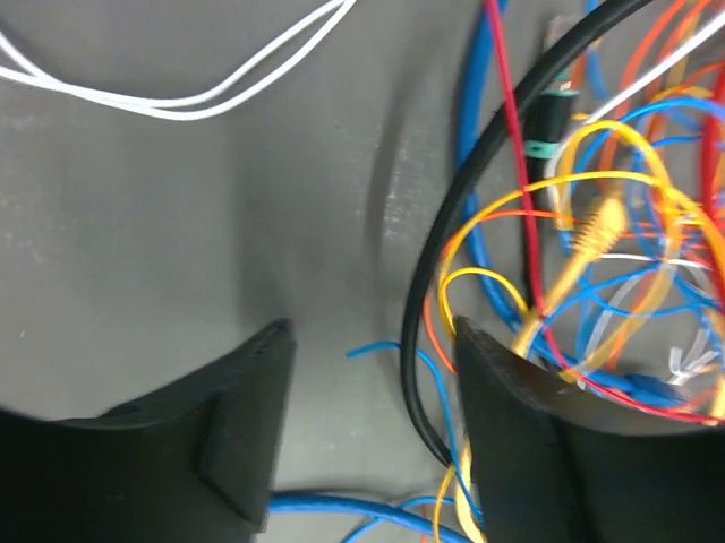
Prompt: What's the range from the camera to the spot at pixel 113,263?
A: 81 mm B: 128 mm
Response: B

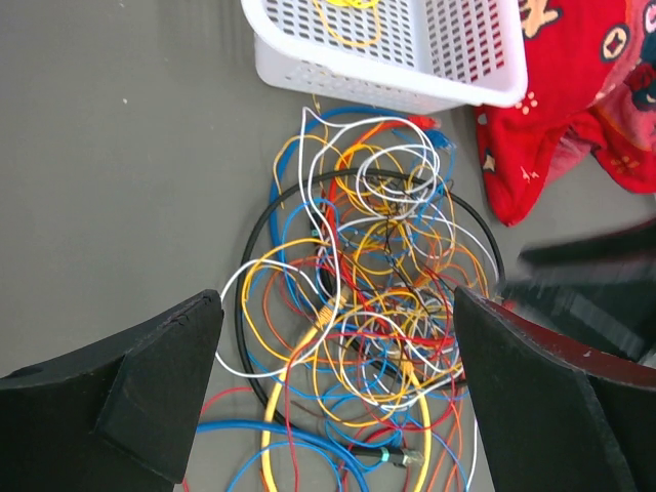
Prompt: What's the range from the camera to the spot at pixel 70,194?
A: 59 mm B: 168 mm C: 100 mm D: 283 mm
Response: D

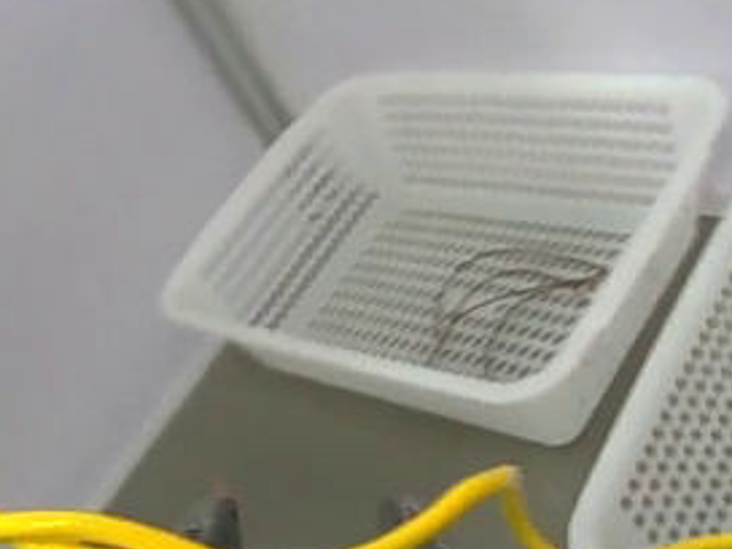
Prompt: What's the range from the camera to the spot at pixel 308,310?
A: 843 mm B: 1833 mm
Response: A

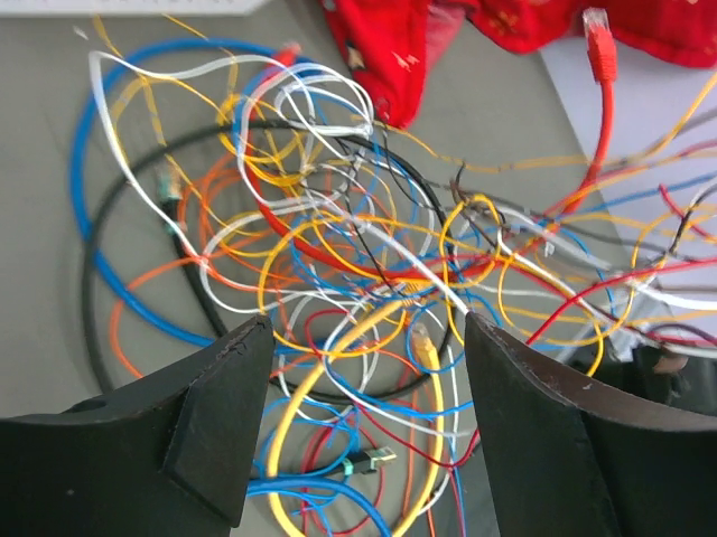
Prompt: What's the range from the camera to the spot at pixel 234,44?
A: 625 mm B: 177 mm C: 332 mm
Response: C

